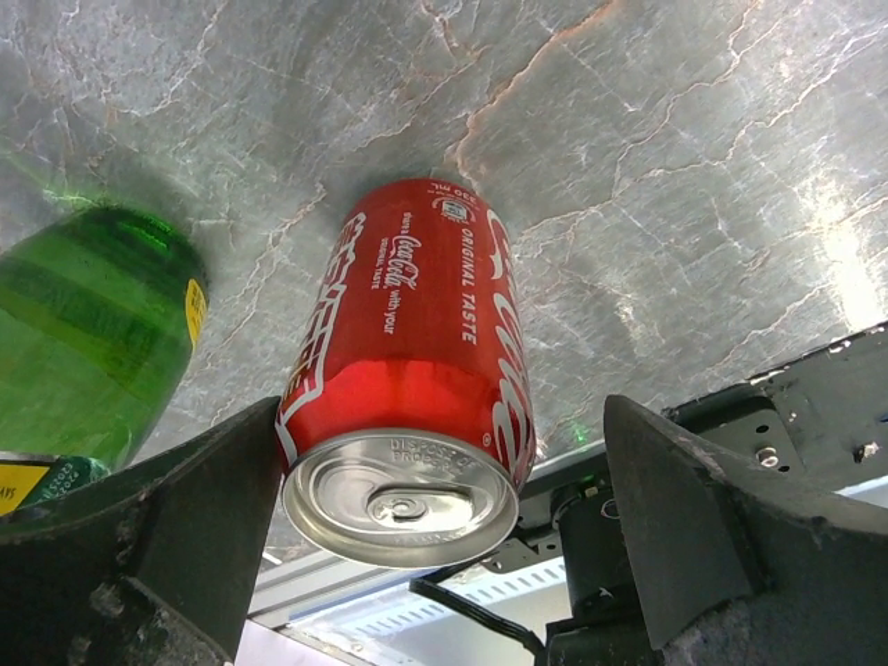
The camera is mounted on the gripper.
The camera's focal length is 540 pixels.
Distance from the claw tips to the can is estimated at 3.5 cm.
